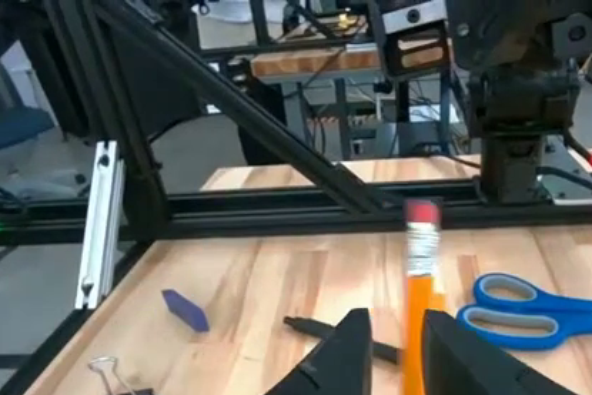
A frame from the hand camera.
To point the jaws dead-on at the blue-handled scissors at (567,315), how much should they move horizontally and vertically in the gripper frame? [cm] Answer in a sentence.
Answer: To center the blue-handled scissors at (567,315) on the tool axis, the gripper moves 12.9 cm right and 9.4 cm down.
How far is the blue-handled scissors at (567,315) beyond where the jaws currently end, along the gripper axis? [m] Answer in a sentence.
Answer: For the fingertips to be even with the blue-handled scissors at (567,315), the arm must advance 0.183 m.
